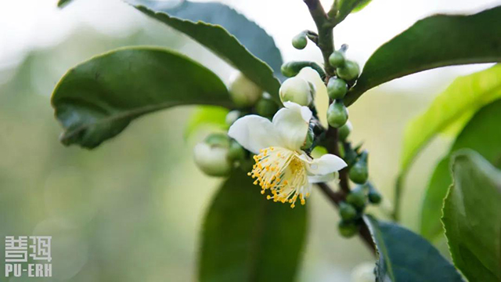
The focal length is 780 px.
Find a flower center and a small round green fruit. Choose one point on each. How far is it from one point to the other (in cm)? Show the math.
Flower center: pixel (281, 175), depth: about 17.2 cm
Small round green fruit: pixel (243, 91), depth: about 18.5 cm
Gap in the image plane: about 2.1 cm
Depth gap = 18.5 - 17.2 = 1.3 cm
Distance = sqrt(gap in the image plane^2 + depth gap^2) = sqrt(2.1^2 + 1.3^2) = 2.5 cm
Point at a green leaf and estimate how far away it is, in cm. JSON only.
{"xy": [129, 91], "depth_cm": 18.8}
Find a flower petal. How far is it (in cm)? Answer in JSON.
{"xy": [254, 133], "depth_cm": 16.0}
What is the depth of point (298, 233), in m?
0.216
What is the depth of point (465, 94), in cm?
20.7
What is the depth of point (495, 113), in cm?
19.9
